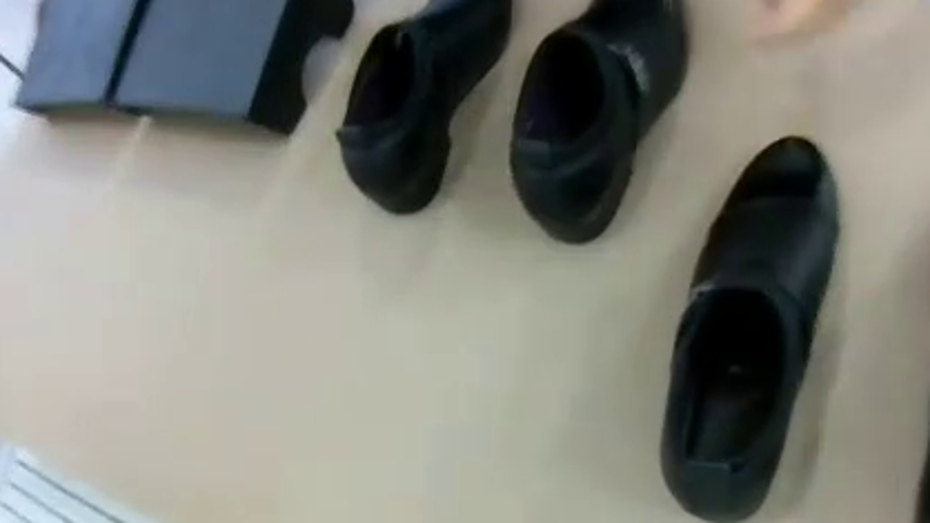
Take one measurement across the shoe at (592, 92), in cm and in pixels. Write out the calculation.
Physical span ~ 9.8 cm
Opposite edges: (532, 62), (653, 123)
Span in pixels = sqrt((653 - 532)**2 + (123 - 62)**2) = 136 px
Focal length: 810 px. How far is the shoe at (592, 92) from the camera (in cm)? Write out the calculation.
Distance = focal length * physical span / span in pixels = 810 * 9.8 / 136 = 58.4 cm
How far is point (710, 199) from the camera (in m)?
0.57
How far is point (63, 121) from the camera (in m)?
0.90
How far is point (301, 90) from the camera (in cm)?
72.9
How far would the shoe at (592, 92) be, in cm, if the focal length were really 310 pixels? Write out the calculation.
Distance = focal length * physical span / span in pixels = 310 * 9.8 / 136 = 22.3 cm
